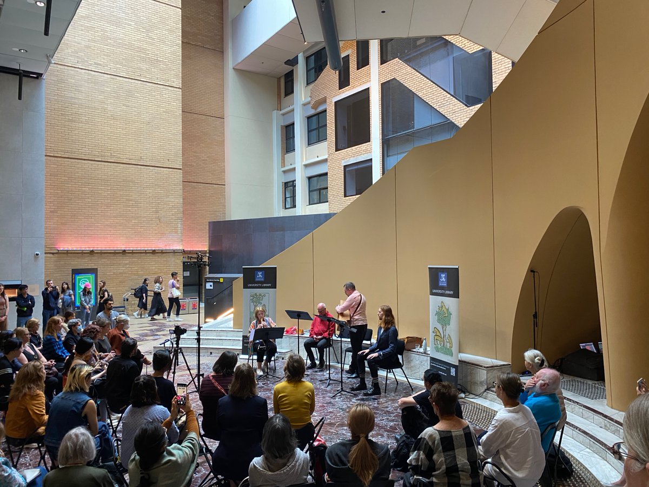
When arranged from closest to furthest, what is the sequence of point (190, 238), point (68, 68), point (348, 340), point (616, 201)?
point (616, 201) < point (348, 340) < point (68, 68) < point (190, 238)

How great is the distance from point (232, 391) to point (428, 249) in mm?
4882

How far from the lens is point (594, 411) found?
15.0ft

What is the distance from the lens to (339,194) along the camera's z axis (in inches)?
642

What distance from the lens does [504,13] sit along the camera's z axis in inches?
312

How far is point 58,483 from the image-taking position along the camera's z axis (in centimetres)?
235

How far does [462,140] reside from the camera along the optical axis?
6.80 metres

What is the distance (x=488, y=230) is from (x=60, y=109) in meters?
14.1

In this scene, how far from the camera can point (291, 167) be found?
19625 mm

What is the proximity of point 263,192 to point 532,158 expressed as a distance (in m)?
15.5

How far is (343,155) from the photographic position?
16.3m

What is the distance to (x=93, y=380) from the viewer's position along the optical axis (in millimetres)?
4949

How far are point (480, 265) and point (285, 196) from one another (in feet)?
48.0

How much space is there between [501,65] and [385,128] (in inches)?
176

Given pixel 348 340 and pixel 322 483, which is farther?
pixel 348 340

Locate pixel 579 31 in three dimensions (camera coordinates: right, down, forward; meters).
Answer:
(2.77, -2.30, 4.87)

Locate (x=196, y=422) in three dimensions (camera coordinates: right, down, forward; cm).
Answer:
(-93, 129, 324)

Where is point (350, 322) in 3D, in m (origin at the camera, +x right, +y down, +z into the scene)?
(0.42, 1.27, 7.26)

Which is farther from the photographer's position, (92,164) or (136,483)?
(92,164)

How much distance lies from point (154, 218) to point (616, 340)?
48.5ft

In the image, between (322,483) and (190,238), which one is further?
(190,238)

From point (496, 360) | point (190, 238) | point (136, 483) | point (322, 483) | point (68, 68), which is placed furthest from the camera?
point (190, 238)

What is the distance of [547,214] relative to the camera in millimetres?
5441
